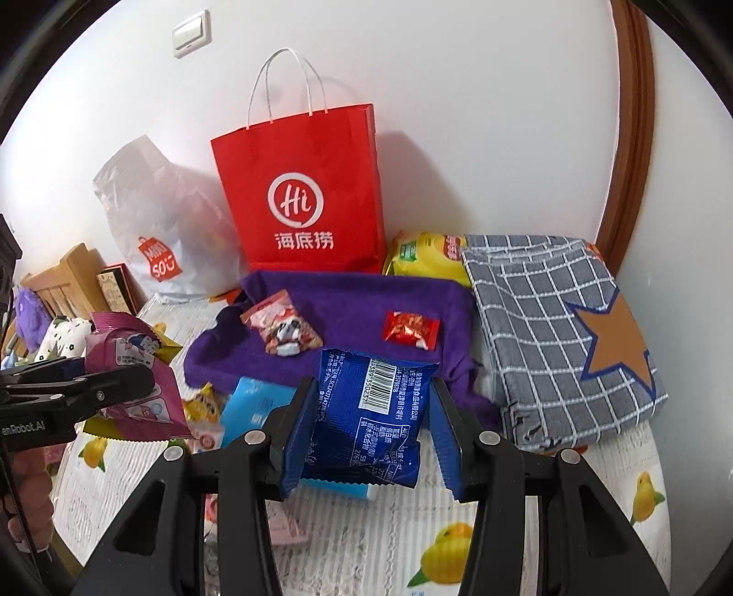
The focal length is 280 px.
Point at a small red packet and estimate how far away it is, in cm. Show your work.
Location: (410, 330)
Endpoints: (384, 323), (438, 336)
Size in the image = sqrt((438 - 384)^2 + (336 - 323)^2) = 56 px
Physical size ≈ 7.2 cm
Distance = focal length * physical size / size in the image = 280 * 7.2 / 56 = 36.0 cm
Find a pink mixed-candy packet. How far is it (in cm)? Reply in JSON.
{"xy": [284, 330], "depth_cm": 33.5}
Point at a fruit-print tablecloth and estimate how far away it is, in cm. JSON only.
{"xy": [458, 541], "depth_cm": 18.2}
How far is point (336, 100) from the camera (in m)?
0.354
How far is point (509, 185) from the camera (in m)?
0.420
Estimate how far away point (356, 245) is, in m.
0.396
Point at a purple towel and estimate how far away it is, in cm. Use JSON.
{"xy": [348, 316], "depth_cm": 40.0}
